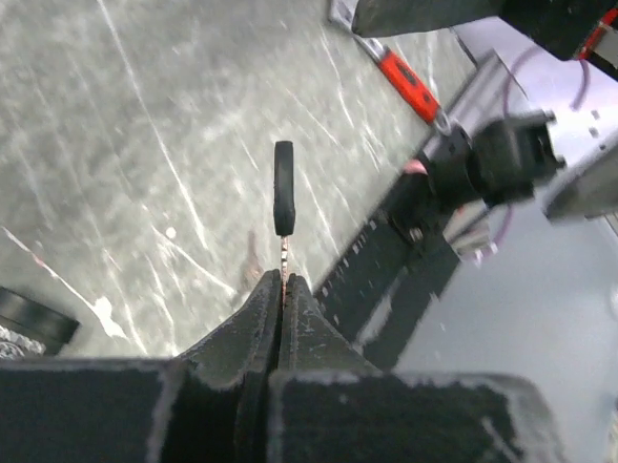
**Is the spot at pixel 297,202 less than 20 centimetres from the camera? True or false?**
false

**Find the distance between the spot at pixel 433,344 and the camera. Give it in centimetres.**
50.8

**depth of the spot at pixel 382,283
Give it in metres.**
0.488

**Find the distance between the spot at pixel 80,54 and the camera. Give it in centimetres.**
36.9

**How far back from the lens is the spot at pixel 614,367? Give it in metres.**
0.714

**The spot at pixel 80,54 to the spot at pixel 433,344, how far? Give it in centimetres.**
44.9

